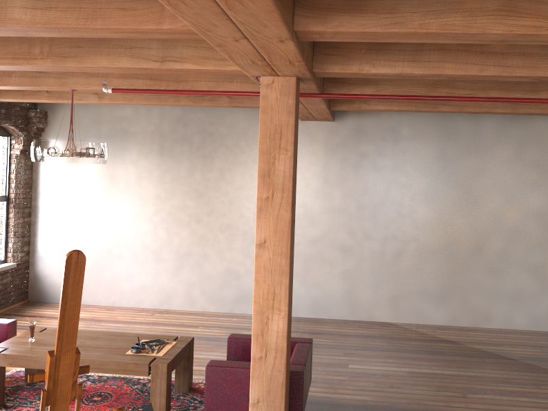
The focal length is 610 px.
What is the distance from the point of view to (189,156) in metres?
9.83

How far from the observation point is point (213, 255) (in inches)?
388

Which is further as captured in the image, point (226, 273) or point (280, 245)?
point (226, 273)

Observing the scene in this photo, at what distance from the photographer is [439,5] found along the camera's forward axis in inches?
129

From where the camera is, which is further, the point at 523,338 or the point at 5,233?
the point at 5,233

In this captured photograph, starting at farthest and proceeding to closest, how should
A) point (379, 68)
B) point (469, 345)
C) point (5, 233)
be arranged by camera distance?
point (5, 233)
point (469, 345)
point (379, 68)

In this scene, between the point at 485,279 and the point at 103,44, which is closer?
the point at 103,44

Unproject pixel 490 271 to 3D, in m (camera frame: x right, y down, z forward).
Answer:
(3.30, 1.00, 9.29)

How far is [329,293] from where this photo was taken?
380 inches

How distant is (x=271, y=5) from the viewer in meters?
2.72

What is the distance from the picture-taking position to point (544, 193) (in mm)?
9106

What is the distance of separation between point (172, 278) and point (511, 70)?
6.75 m

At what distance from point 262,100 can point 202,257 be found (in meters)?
5.36

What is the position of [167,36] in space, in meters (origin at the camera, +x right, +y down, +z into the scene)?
(-0.65, -1.03, 3.73)

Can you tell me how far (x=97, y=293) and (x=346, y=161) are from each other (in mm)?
4556

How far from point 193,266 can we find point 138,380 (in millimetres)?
3332

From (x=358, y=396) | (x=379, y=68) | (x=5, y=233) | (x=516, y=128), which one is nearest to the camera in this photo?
(x=379, y=68)

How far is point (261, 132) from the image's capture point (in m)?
4.93

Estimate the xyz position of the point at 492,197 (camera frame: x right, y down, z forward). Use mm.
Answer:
(3330, -124, 9213)

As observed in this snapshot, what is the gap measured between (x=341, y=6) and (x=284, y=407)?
323 cm

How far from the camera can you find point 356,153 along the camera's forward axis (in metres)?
9.46

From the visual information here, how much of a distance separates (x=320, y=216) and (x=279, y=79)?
4904 mm

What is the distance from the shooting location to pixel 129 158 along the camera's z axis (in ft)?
32.7
